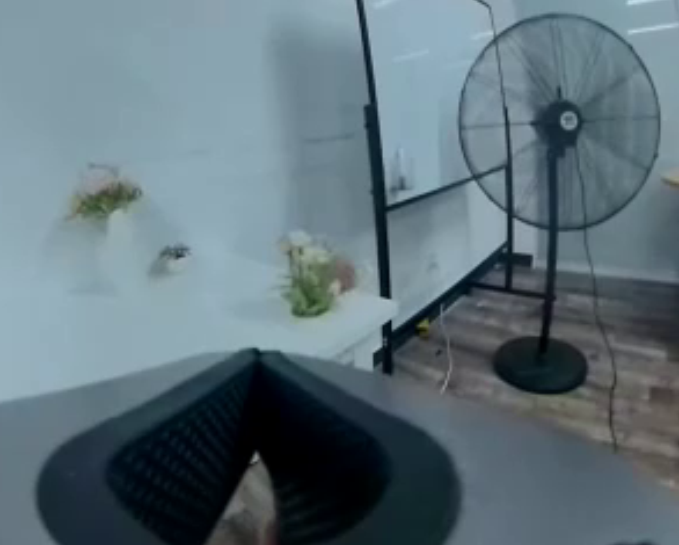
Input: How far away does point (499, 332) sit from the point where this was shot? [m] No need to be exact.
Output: roughly 1.9 m
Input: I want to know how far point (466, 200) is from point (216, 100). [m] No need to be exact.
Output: roughly 1.8 m
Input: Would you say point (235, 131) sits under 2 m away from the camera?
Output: yep
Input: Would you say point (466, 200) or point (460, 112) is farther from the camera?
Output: point (466, 200)
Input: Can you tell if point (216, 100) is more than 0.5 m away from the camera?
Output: yep
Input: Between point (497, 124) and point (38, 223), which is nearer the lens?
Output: point (38, 223)
